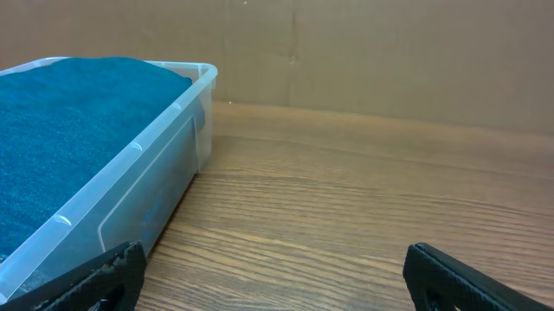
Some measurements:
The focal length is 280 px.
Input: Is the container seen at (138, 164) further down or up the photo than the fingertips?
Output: Up.
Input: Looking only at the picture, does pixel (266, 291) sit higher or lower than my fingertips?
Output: Lower.
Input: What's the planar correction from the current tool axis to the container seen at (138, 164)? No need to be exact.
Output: 109 millimetres left, 29 millimetres down.
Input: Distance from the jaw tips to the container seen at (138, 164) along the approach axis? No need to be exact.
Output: Around 128 millimetres.
